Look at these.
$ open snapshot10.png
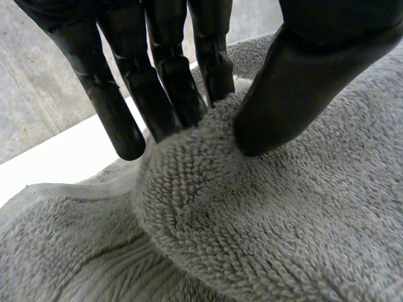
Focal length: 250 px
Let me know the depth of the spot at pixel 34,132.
49.9 cm.
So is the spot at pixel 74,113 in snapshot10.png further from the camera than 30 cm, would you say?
Yep.
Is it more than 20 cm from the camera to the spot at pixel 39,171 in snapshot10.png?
Yep.
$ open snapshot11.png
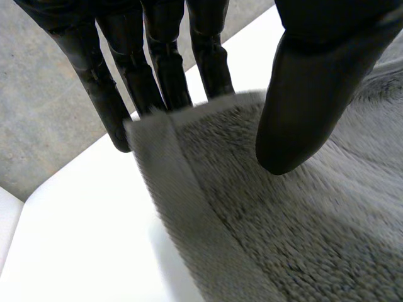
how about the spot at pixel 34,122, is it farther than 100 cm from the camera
Nope.
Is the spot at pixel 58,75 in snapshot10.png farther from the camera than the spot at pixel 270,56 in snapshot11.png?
Yep.
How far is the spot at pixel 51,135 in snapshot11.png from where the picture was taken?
52.2 cm.
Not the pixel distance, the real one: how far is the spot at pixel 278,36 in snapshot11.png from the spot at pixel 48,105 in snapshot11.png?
48.8 cm.
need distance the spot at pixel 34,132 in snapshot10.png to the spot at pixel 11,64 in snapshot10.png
13.3 cm.
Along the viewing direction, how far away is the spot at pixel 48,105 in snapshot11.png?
50.2 cm.
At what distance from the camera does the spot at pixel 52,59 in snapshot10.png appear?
50.7 cm.
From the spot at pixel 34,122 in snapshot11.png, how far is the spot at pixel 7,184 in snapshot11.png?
14.5 cm.
